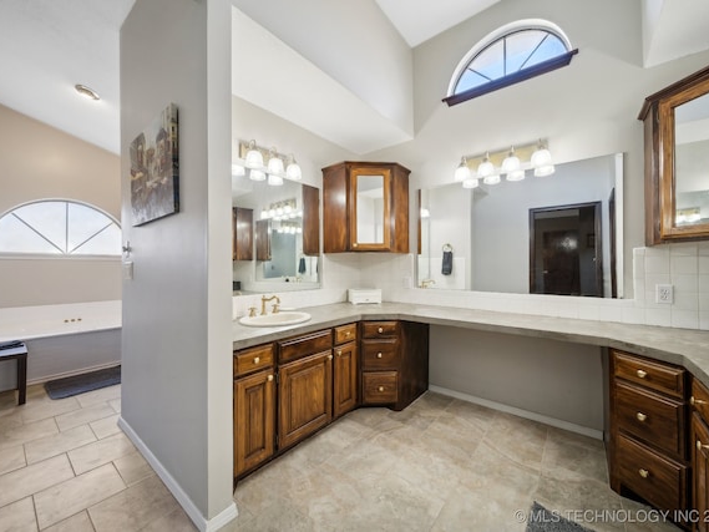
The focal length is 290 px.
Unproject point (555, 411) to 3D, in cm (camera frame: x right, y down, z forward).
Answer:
(149, 109, 226)

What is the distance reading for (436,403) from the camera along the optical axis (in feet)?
8.56

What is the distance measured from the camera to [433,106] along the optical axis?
9.17 feet

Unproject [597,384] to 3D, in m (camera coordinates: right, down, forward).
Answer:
(1.67, 0.82, 2.11)

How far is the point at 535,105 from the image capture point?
90.8 inches

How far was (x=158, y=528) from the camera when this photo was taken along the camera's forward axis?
132cm

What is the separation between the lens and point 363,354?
2377mm

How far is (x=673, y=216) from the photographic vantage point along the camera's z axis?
1.64 meters

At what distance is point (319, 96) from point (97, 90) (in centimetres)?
207

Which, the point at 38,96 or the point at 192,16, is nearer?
the point at 192,16

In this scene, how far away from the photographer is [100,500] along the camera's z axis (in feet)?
4.83

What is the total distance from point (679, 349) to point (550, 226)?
1.09 metres

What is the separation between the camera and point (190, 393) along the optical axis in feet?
4.52

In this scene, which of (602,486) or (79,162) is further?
(79,162)

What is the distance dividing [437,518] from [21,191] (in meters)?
5.12

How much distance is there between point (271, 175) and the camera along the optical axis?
2435 millimetres

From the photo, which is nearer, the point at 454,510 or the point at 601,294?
the point at 454,510

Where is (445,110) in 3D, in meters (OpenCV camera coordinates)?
(0.82, -1.43, 2.73)

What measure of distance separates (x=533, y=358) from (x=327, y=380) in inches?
63.8

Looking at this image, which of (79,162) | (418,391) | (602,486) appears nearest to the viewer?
(602,486)

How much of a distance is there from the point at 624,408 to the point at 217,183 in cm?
224

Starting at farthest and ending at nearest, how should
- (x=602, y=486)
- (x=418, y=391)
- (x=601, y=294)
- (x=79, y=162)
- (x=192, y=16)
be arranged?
(x=79, y=162), (x=418, y=391), (x=601, y=294), (x=602, y=486), (x=192, y=16)

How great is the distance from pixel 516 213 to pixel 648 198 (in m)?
0.73
